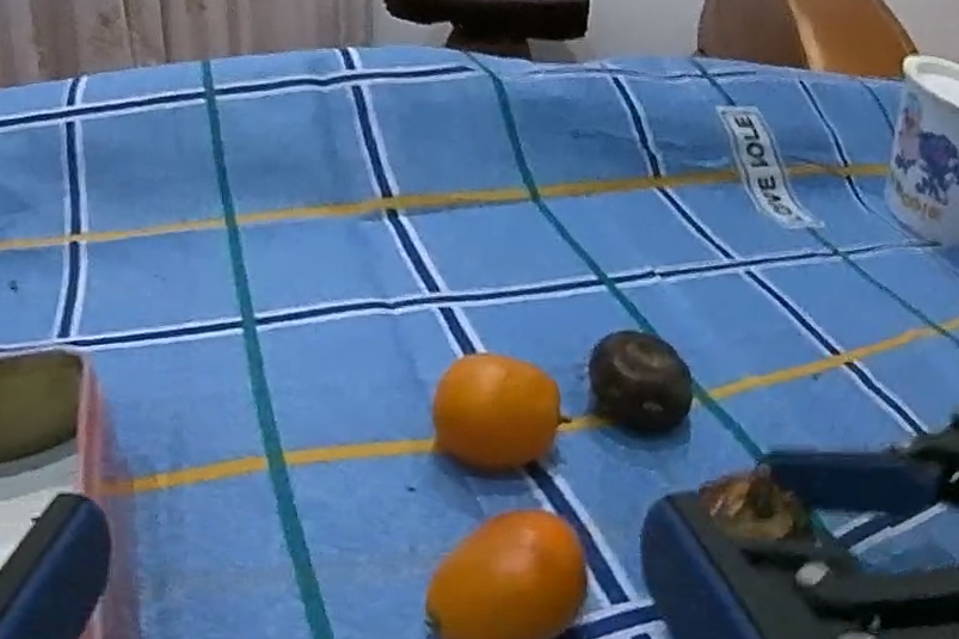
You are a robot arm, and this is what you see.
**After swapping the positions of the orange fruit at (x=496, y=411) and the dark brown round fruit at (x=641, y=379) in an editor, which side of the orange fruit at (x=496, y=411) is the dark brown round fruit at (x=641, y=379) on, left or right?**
left

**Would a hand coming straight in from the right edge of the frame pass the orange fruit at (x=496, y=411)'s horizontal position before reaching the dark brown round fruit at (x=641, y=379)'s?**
no

